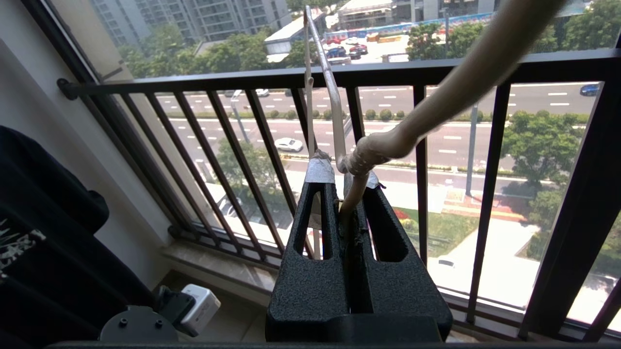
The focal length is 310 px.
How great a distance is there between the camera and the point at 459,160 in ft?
2.126

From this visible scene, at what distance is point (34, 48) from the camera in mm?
916

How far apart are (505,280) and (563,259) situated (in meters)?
0.197

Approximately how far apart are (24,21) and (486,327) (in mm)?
1589

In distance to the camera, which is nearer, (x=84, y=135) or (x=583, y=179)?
(x=583, y=179)

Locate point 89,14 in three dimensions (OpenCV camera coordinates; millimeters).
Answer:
(-660, -478, 915)

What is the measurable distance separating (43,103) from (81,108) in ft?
0.327

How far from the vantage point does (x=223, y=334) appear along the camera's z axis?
1.484 m

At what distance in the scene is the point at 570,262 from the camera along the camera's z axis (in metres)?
0.654

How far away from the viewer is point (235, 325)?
4.959 ft

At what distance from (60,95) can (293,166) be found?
78.2 cm

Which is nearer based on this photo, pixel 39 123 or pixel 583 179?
pixel 583 179

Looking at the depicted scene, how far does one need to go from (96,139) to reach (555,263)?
138.9cm

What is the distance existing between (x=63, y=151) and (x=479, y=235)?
51.18 inches

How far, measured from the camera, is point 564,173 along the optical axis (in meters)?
0.567

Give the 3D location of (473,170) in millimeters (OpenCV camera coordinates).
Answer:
(336, -11, 649)

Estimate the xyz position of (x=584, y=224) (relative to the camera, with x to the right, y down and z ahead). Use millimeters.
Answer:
(516, 93, 584)

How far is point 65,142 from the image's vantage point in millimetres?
1062

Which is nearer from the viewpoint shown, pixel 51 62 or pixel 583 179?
pixel 583 179

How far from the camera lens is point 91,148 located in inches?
42.15

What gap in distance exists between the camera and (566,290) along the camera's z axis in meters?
0.712
